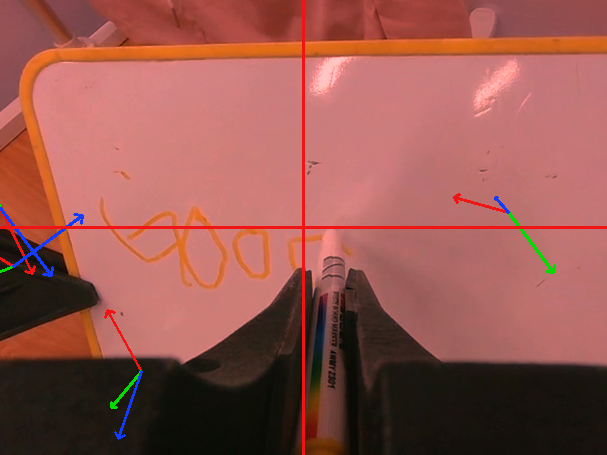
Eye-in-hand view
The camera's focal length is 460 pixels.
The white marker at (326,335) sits 107 millimetres from the camera.
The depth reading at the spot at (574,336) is 190 millimetres.
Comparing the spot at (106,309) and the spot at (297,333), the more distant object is the spot at (106,309).
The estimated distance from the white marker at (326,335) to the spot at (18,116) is 619 millimetres.
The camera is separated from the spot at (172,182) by 217 millimetres.
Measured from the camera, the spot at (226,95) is 194 millimetres away.
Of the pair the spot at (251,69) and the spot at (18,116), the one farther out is the spot at (18,116).
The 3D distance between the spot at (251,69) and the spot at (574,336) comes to 178 millimetres.
